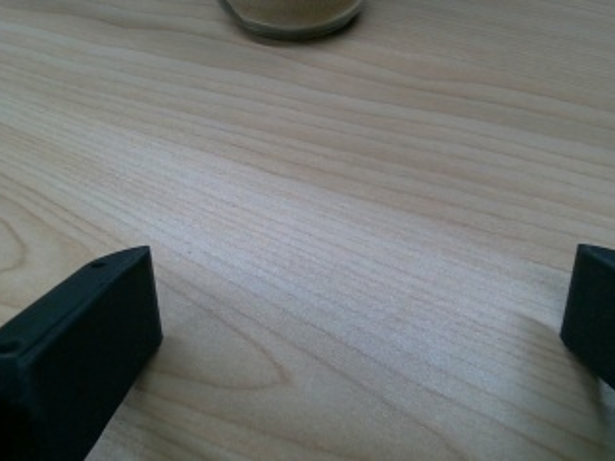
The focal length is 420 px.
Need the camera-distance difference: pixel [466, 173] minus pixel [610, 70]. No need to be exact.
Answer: -0.03 meters.
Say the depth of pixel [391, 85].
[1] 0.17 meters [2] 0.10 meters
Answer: 1
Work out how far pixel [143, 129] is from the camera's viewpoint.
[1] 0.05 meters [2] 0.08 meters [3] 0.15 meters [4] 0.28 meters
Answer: 3
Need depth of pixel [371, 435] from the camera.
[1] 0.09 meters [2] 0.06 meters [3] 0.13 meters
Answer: 1
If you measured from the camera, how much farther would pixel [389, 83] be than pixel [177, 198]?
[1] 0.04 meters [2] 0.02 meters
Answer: 1
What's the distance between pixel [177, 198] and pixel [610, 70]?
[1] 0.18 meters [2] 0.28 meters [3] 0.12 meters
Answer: 1
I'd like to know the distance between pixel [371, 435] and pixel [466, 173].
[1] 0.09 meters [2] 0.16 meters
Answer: 1
